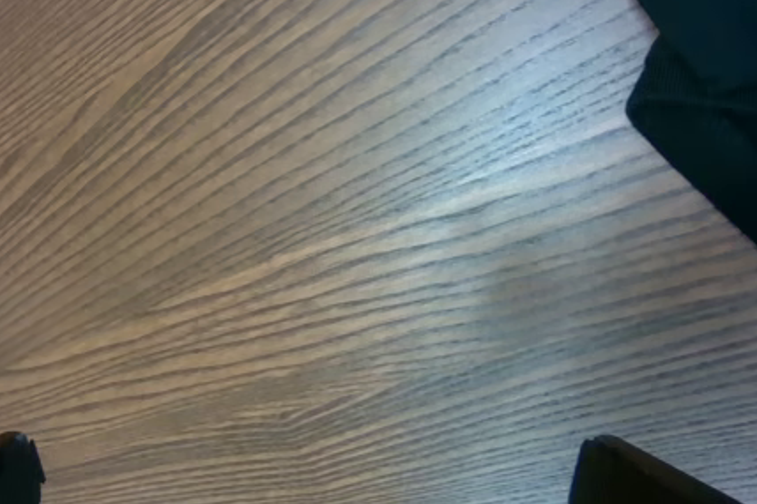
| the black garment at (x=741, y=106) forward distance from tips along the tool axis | 11cm |
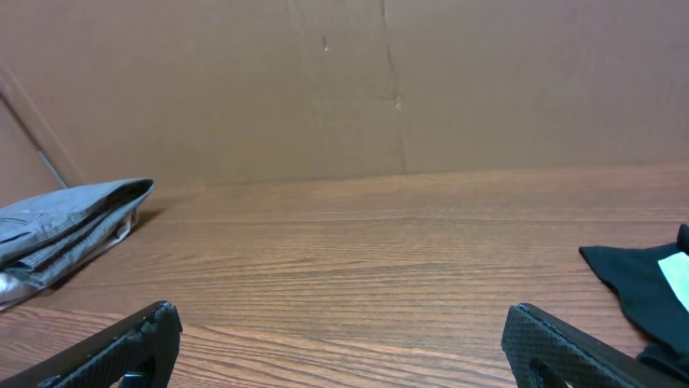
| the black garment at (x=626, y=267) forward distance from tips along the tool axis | 20cm |
